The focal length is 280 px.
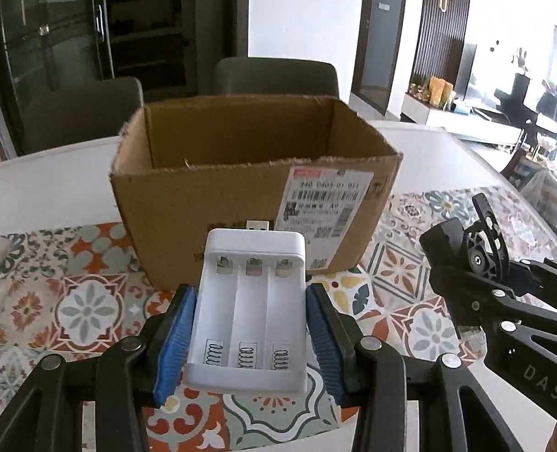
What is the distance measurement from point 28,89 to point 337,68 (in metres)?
1.80

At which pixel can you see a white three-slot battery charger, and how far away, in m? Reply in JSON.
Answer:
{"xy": [251, 312], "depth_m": 0.116}

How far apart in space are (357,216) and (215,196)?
13.2cm

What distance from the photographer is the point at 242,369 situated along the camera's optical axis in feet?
0.31

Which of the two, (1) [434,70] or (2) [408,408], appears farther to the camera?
(1) [434,70]

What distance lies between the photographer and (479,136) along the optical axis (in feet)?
8.00

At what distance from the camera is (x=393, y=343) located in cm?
25.9

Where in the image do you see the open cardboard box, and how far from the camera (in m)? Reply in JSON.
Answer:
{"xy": [253, 192], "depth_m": 0.211}

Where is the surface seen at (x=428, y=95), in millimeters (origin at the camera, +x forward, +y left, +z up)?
(2202, -1451, 1208)

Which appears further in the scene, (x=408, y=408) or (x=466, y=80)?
(x=466, y=80)

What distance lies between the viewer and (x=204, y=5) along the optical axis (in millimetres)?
1122

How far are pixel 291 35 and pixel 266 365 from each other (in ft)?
4.85

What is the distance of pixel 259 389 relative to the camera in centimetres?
9.0

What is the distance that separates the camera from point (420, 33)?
195.3cm

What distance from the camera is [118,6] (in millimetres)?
1918

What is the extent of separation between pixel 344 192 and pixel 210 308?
0.512 feet

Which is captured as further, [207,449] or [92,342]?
[92,342]

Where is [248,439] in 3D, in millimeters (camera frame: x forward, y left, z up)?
(184, 19, -178)

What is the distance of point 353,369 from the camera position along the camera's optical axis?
75 millimetres
